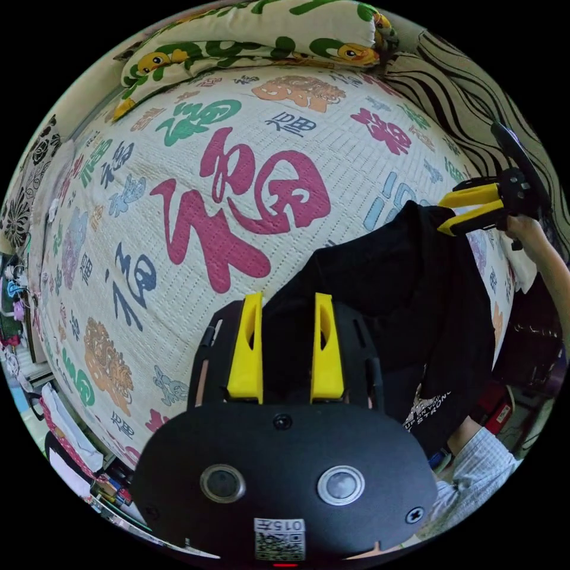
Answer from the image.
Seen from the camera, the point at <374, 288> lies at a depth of 16.3 cm.
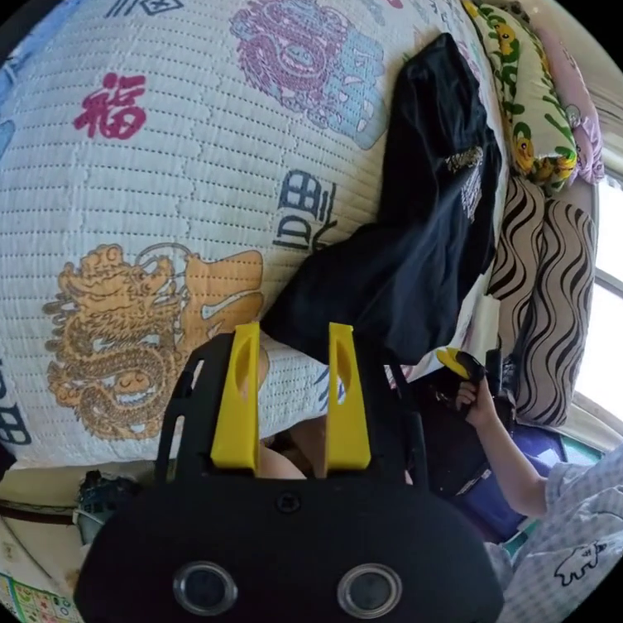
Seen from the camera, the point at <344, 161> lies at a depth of 16.9 cm.
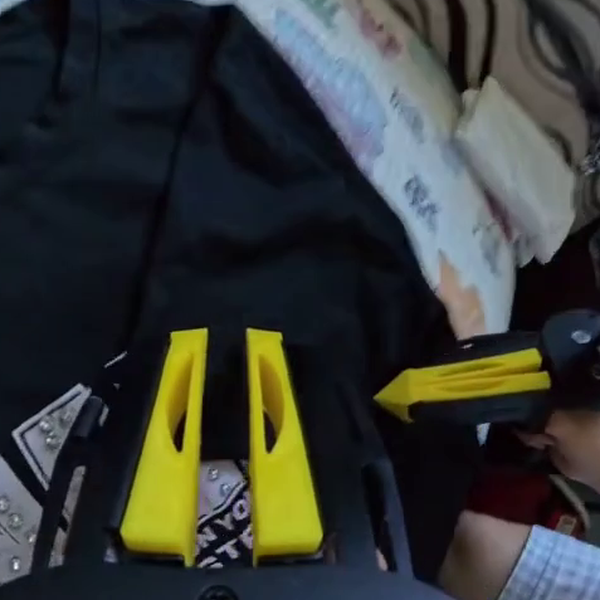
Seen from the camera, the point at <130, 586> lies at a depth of 4.0 cm.
